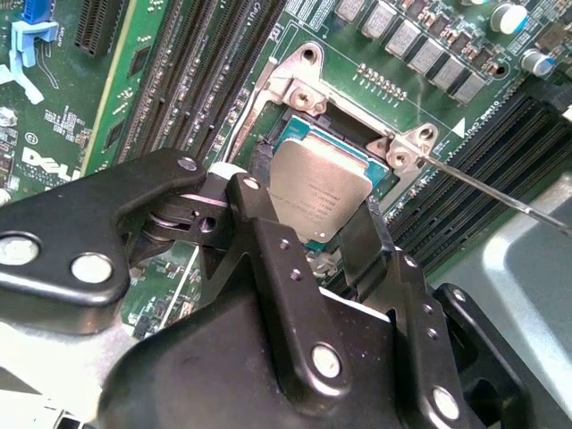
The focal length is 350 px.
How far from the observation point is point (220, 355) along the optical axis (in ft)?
0.199

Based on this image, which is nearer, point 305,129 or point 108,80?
point 108,80

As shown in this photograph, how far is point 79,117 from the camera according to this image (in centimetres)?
14.2

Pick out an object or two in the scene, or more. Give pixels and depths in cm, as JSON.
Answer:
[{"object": "cpu", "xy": [319, 182], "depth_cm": 14.4}]

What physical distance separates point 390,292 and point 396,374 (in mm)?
35

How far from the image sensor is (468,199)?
0.158 m

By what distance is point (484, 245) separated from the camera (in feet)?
0.564

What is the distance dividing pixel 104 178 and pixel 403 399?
0.081 m

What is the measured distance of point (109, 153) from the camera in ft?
0.447

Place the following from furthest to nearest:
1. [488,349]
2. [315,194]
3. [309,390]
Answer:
[315,194], [488,349], [309,390]

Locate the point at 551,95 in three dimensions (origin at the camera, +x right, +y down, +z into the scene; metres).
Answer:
(0.088, -0.039, 0.115)

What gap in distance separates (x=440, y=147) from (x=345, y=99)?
46 millimetres

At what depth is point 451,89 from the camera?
125 millimetres

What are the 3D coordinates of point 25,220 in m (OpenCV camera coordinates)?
(-0.046, 0.001, 0.061)

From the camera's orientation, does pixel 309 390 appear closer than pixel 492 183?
Yes

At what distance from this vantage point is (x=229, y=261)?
0.317 ft

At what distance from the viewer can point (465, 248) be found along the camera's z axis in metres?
0.174

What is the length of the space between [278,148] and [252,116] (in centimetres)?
1.6
